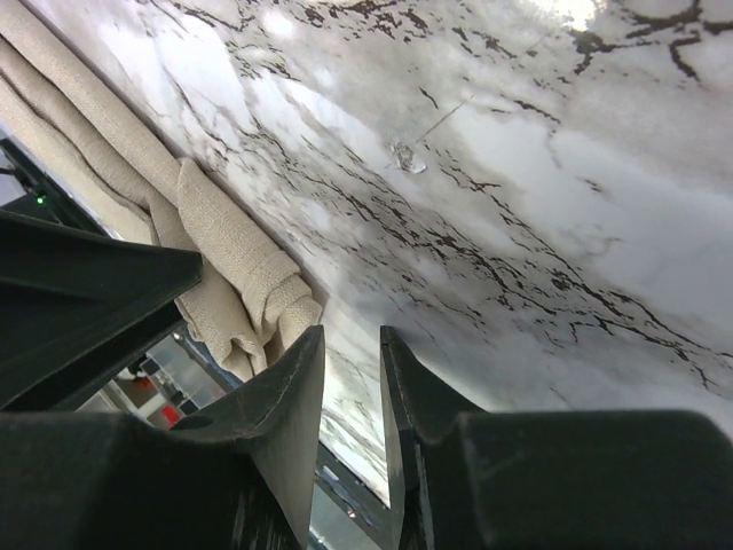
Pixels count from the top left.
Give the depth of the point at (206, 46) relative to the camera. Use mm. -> 122 mm
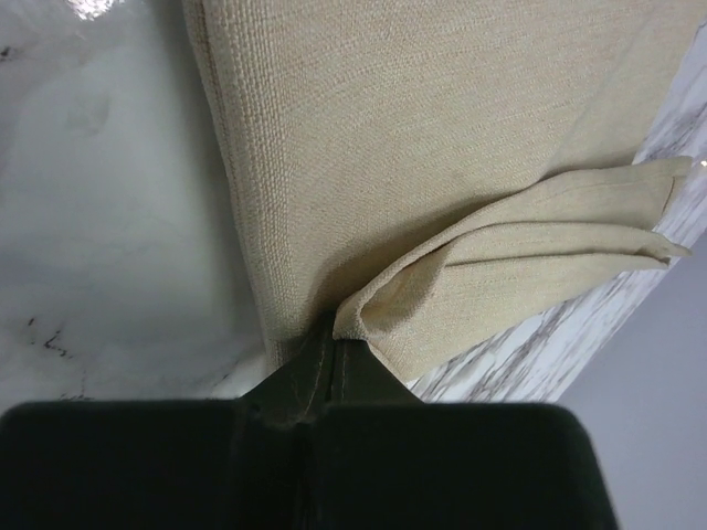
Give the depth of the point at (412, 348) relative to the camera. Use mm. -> 172 mm
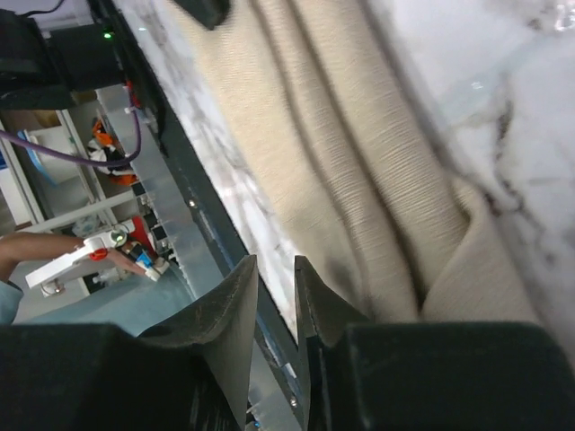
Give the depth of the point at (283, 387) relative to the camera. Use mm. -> 396 mm
